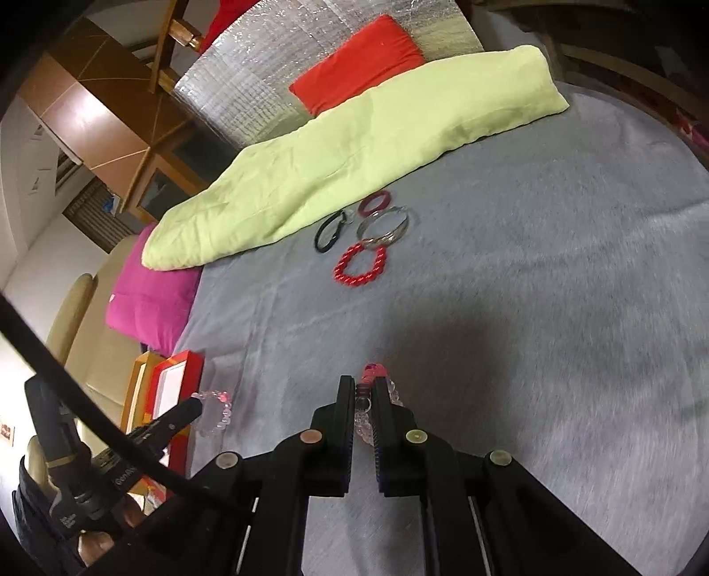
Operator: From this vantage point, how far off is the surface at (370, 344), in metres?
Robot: From the lens, the surface at (370, 344) is about 0.226 m away.
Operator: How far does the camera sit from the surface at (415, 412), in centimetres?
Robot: In this image, the depth of the surface at (415, 412) is roughly 17.3 cm.
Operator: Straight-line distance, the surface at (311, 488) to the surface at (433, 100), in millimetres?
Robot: Taking depth into account, the surface at (311, 488) and the surface at (433, 100) are 404 mm apart.
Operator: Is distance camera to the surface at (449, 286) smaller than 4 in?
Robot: No.
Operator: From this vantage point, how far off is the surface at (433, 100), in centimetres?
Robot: In camera coordinates, the surface at (433, 100) has a depth of 27.1 cm.
